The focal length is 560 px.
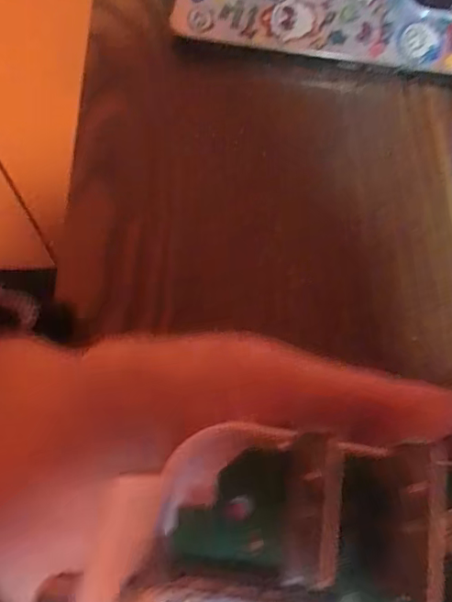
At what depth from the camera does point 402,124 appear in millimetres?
244

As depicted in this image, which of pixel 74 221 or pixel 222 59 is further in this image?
pixel 222 59

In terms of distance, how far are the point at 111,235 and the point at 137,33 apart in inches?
4.25

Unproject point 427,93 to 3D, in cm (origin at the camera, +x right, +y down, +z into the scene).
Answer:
(9.2, -9.5, 24.8)

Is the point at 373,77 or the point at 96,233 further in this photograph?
the point at 373,77

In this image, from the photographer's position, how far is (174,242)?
0.231 metres

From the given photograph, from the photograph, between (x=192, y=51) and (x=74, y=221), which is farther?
(x=192, y=51)

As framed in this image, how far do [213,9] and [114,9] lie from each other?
5.2 centimetres

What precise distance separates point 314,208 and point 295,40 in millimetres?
86

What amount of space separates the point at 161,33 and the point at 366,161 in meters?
0.114

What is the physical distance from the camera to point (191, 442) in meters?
0.096

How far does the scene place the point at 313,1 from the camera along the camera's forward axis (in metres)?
0.259

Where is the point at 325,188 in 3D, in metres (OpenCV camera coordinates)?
(0.041, -0.046, 0.227)

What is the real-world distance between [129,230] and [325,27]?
0.133 metres

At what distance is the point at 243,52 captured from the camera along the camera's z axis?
252mm

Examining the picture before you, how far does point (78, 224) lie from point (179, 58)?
9.1 centimetres

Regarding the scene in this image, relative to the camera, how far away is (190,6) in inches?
10.16

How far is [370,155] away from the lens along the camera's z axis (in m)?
0.234

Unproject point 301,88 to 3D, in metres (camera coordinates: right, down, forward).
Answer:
(0.034, -0.095, 0.247)

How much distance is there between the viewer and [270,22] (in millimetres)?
255

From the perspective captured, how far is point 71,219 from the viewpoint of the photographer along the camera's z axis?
0.229 m
